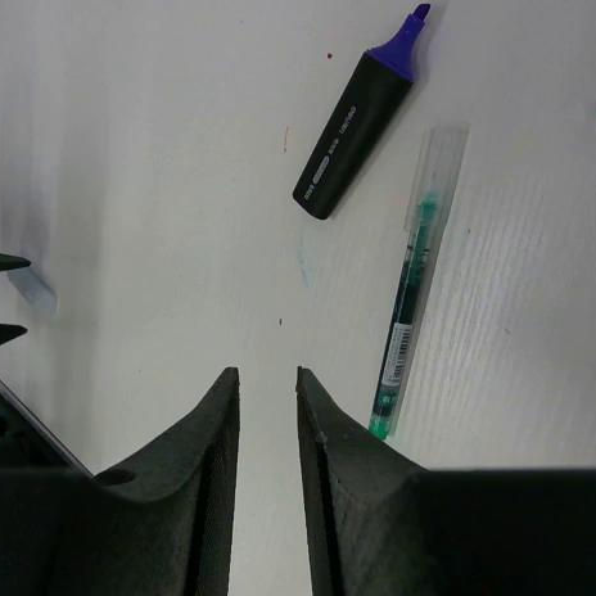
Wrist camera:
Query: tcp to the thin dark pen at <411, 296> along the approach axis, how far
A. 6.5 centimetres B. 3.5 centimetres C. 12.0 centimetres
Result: A. 6.5 centimetres
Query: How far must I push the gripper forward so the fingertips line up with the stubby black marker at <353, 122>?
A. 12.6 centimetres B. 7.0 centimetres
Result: A. 12.6 centimetres
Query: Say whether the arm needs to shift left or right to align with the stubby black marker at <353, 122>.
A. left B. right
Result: B. right
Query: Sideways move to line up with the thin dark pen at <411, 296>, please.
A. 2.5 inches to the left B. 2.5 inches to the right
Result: B. 2.5 inches to the right
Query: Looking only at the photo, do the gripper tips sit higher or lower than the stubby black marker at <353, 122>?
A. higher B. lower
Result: B. lower
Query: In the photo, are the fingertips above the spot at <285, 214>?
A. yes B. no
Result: B. no
